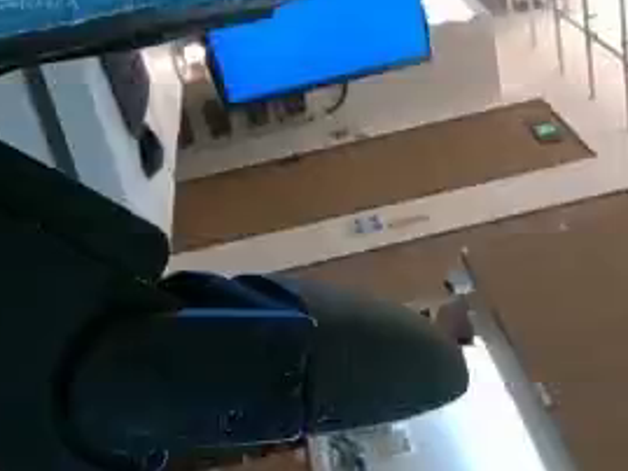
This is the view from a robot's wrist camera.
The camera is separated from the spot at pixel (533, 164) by 14.2 ft.
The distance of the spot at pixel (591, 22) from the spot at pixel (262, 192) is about 6.4 ft.
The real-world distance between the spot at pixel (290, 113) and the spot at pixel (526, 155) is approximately 4.5 ft.
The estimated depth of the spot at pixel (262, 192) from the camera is 15.2 ft.
